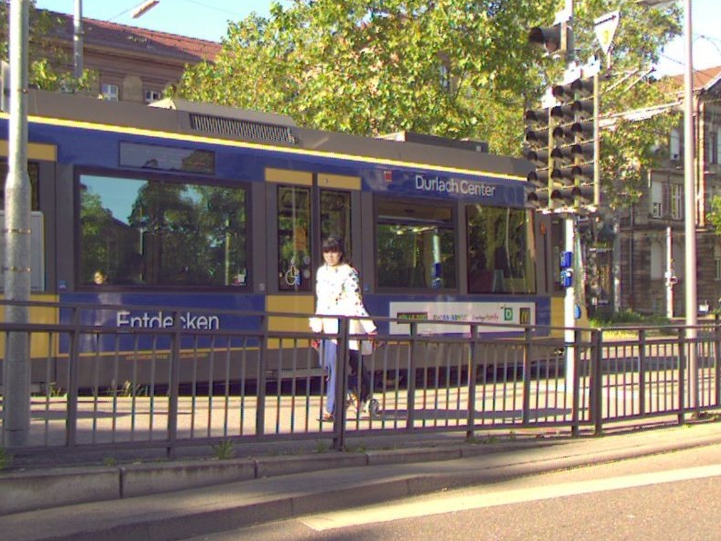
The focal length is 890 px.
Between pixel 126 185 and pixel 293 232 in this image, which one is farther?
pixel 126 185

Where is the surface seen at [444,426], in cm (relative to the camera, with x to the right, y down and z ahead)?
(69, 127, 775)

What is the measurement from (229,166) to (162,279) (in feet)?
5.05

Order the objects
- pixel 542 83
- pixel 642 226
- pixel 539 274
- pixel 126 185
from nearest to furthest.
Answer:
1. pixel 126 185
2. pixel 542 83
3. pixel 539 274
4. pixel 642 226

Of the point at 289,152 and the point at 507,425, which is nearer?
the point at 507,425

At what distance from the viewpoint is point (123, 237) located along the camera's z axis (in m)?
12.2

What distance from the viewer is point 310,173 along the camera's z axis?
1120 cm

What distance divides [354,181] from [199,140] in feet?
7.78

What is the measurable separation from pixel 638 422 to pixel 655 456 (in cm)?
117

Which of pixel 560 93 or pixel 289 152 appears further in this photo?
pixel 560 93

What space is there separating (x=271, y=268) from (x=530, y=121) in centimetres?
436

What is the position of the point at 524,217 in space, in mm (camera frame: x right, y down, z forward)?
(2443, -778, 14135)

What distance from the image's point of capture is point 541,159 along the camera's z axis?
12447mm

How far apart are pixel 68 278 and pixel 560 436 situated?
501 cm

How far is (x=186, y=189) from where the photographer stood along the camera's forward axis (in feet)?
41.0

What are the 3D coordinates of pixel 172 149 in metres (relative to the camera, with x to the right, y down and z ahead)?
(-2.12, -1.31, 9.84)

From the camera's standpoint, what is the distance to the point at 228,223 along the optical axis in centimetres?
1032

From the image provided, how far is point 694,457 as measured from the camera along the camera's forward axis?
775 centimetres

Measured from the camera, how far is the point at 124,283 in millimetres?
9272

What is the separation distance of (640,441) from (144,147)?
5726 millimetres

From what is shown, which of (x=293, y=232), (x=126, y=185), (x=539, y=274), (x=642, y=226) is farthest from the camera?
(x=642, y=226)

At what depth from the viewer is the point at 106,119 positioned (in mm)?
9537

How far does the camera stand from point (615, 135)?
4541cm
